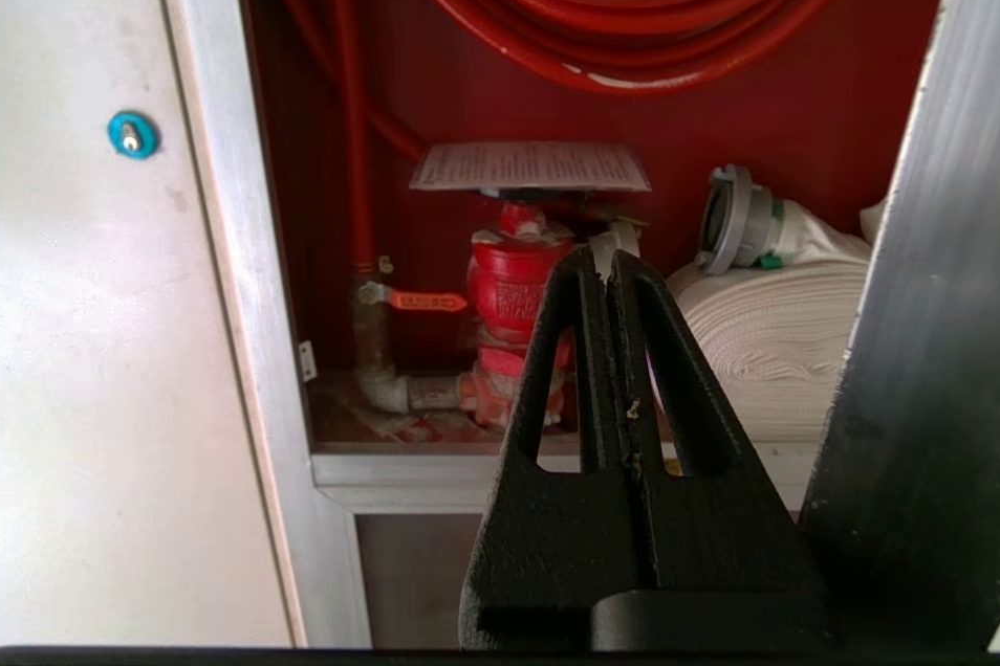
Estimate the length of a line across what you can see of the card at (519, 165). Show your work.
Actual span ~ 19.4 cm
Edge pixels: (419, 165), (641, 166)
Span in the image = sqrt((641 - 419)**2 + (166 - 165)**2) = 222 px
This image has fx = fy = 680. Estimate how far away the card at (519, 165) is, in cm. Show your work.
Depth = focal length * actual span / span in the image = 680 * 19.4 / 222 = 59.4 cm
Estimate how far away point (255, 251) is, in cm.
54.1
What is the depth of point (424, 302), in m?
0.626
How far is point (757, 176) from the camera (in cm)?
69.8
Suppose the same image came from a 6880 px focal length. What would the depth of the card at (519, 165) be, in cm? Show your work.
Depth = focal length * actual span / span in the image = 6880 * 19.4 / 222 = 601.2 cm
